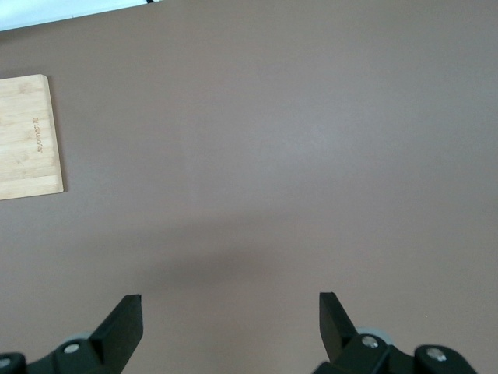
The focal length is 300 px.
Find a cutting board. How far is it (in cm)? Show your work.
Pixel: (29, 164)
Opposite edges: (17, 77), (32, 196)
Size in the image = √((32 - 17)² + (196 - 77)²) = 120 px
Actual size ≈ 24.3 cm
Depth = focal length · actual size / size in the image = 300 · 24.3 / 120 = 60.8 cm
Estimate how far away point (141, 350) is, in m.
0.634
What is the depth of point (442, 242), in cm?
58.9
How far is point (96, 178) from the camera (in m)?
0.620
